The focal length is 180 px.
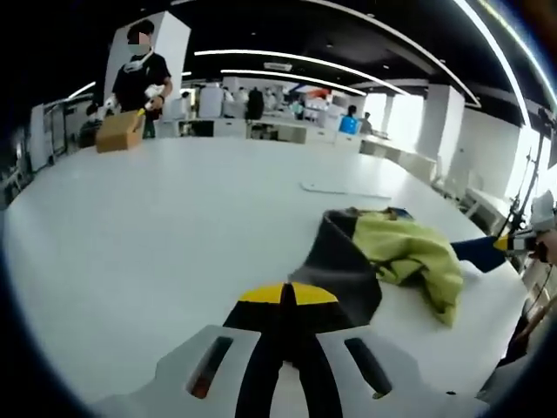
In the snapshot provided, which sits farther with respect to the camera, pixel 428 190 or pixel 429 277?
pixel 428 190

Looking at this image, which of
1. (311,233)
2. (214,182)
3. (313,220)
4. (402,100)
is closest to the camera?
(311,233)

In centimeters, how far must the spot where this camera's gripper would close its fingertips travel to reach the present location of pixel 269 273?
12.1

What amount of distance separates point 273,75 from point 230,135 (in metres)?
4.474

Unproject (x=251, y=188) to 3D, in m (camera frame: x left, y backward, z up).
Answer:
(0.086, -0.452, 0.045)

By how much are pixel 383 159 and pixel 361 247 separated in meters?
1.027

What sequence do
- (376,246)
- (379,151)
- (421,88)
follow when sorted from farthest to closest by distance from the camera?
(421,88) > (379,151) > (376,246)

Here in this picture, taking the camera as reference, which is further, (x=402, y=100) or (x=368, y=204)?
(x=402, y=100)

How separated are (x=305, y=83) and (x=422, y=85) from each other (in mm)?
3711

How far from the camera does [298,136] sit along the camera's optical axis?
2524 mm

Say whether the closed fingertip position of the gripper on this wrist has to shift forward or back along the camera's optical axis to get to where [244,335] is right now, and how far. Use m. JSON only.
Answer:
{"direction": "back", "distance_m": 0.066}

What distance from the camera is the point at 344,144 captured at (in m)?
2.283

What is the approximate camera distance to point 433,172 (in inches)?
99.17

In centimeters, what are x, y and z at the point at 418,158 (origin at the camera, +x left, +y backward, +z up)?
(-222.7, -245.8, 80.1)

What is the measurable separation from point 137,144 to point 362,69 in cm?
528.2

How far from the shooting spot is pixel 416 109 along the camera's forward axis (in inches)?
135.98

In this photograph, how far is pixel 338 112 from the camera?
2165 millimetres

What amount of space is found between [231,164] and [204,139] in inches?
18.85

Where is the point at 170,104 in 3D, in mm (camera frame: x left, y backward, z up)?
(1734, -2058, 1520)

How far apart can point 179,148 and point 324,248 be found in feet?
2.600

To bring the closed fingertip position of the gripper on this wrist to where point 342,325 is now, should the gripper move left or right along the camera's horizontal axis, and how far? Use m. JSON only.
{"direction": "right", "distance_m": 0.027}

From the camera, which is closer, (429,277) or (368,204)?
(429,277)

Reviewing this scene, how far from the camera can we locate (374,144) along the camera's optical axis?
8.294 feet

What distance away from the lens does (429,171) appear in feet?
8.377

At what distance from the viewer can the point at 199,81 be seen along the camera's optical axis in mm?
4217

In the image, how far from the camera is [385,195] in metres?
0.531

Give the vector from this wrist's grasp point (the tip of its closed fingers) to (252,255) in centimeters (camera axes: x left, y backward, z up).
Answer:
(4.6, -13.9, -2.2)
